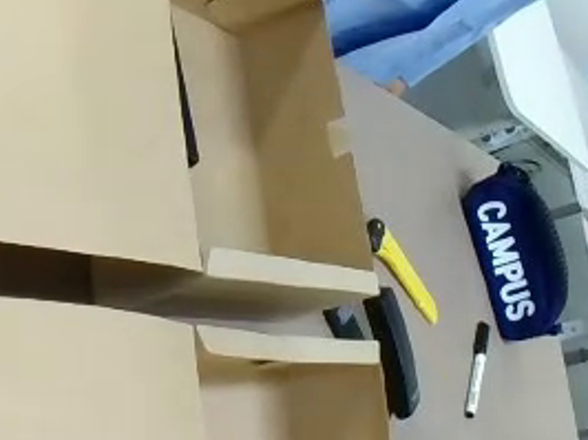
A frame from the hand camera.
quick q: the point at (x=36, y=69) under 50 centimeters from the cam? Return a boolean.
True
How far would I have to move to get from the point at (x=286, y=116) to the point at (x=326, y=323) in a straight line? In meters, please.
Around 0.167 meters
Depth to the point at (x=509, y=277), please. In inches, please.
Around 37.9 inches
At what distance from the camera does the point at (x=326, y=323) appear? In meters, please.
Around 0.636 meters
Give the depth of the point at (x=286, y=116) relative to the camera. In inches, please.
Around 24.3 inches
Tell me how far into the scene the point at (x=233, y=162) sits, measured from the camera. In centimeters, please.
Around 59.6 centimeters
